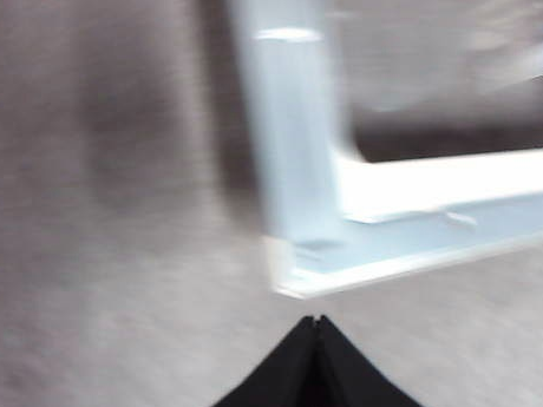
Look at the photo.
Operator: Less than 10 cm between the lens and the spot at column 103, row 275? (Y/N)
Robot: N.
Operator: What's the depth of the spot at column 446, row 171 in this frame (centimetres)? Number only.
Robot: 21.5
Operator: how far away is the spot at column 36, row 6 from the camera in this shot
Use centimetres. Number only.
Robot: 18.7
